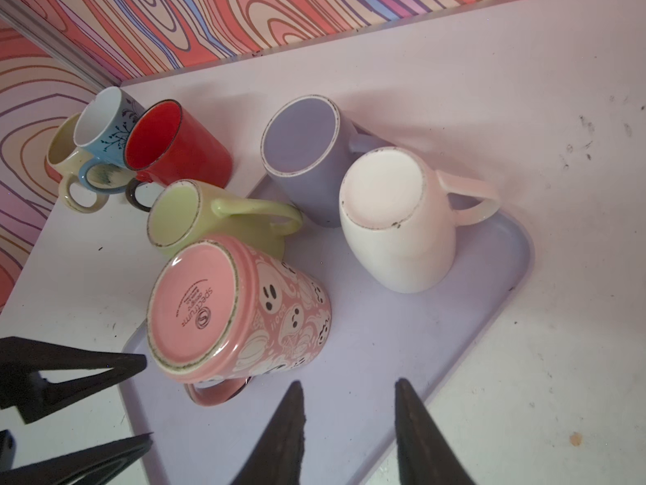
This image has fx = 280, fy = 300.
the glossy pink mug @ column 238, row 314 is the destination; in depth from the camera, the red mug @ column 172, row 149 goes closer
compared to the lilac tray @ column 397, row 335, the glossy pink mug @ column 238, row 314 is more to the left in this shot.
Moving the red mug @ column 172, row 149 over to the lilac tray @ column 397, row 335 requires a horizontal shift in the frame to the right.
